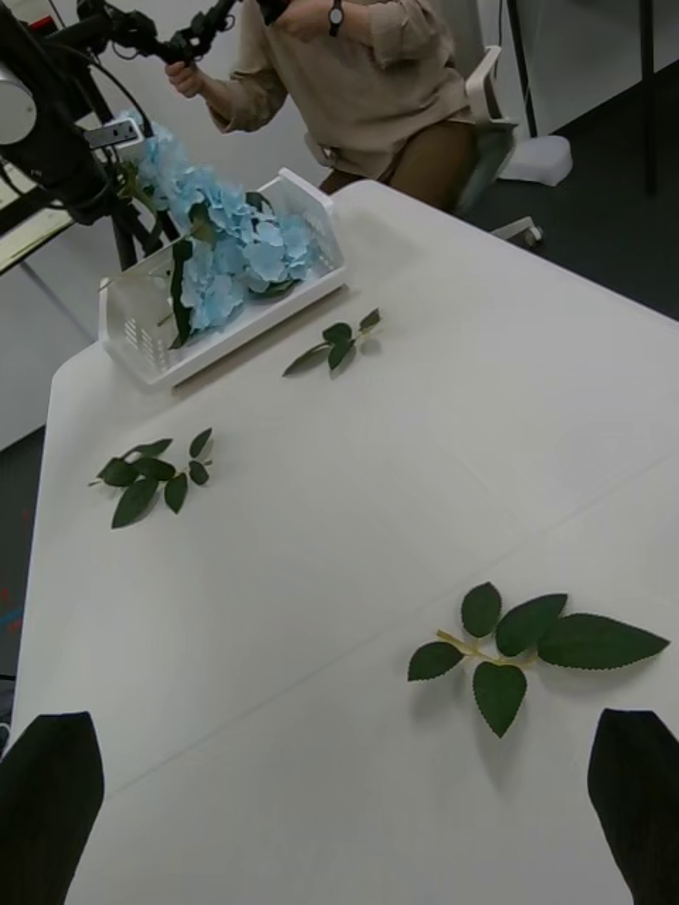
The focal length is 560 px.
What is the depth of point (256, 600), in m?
0.50
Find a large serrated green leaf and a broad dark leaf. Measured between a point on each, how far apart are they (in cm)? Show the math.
Large serrated green leaf: pixel (524, 627), depth ≈ 37.1 cm
Broad dark leaf: pixel (579, 639), depth ≈ 34.9 cm
Gap across the image ≈ 2.8 cm
Depth gap = 37.1 − 34.9 = 2.2 cm
Total distance = √(gap across the image² + depth gap²) = √(2.8² + 2.2²) = 3.6 cm
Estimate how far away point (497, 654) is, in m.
0.37
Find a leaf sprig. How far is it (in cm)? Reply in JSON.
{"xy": [498, 689], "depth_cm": 33.6}
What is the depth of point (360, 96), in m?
1.31
